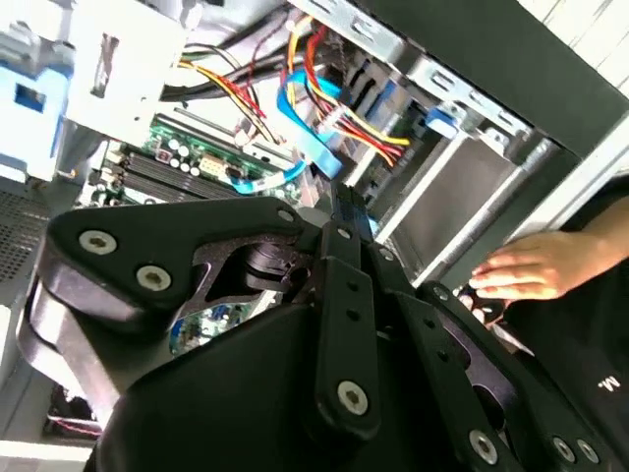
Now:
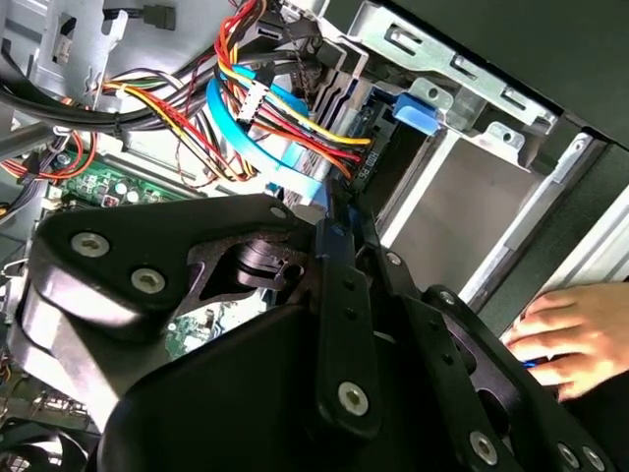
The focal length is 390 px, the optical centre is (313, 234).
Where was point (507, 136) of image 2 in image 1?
[497, 137]
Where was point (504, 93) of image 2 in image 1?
[499, 114]
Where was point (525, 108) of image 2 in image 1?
[512, 124]
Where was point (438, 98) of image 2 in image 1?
[457, 113]
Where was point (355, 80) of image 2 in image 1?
[392, 82]
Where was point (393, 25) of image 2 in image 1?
[437, 71]
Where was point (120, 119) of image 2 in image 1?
[187, 92]
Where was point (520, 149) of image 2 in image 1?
[505, 147]
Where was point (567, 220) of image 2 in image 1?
[529, 195]
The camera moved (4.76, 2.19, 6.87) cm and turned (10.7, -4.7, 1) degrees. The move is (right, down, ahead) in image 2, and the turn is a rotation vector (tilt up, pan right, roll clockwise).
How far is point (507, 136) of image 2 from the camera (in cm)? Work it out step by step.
Match in image 1: (497, 137)
Lens distortion: small
With the camera's turn undone = (497, 137) rotated by (-10.7, 4.7, -1) degrees = (530, 206)
Shift in y = 206 − 136 = 70 px
Pixels from centre = 206 − 234 = -28 px
Depth = (focal length × move down − pixels from centre × move ahead) ÷ shift = (390 × 2.19 − (-28) × 6.87) ÷ 70 = (854.1 − (-192.36)) ÷ 70 = 1046.46 ÷ 70 = 14.9 cm
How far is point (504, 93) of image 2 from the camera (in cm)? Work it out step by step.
Match in image 1: (499, 114)
Lens distortion: small
With the camera's turn undone = (499, 114) rotated by (-10.7, 4.7, -1) degrees = (530, 183)
Shift in y = 183 − 93 = 90 px
Pixels from centre = 183 − 234 = -51 px
Depth = (focal length × move down − pixels from centre × move ahead) ÷ shift = (390 × 2.19 − (-51) × 6.87) ÷ 90 = (854.1 − (-350.37)) ÷ 90 = 1204.47 ÷ 90 = 13.4 cm
